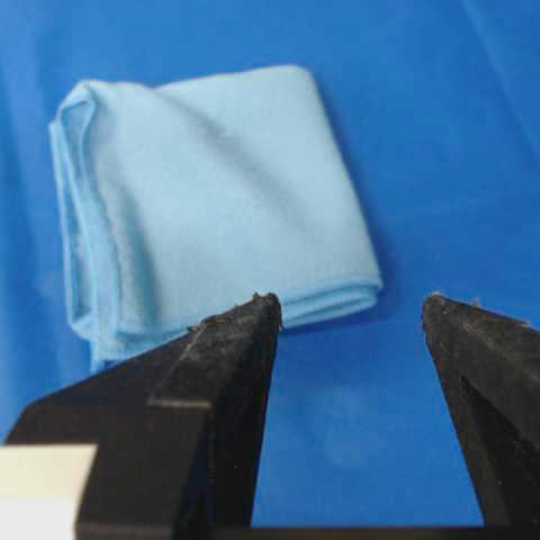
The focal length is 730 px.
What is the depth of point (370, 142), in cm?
41.2
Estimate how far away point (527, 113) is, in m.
0.424
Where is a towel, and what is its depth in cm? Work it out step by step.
Pixel: (207, 196)
Edge pixels: (62, 231), (344, 170)
Apparent span = √((344 − 62)² + (231 − 170)²) = 289 px
True span ≈ 14.8 cm
Depth = focal length × true span ÷ apparent span = 730 × 14.8 ÷ 289 = 37.4 cm
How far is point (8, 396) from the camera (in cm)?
34.3
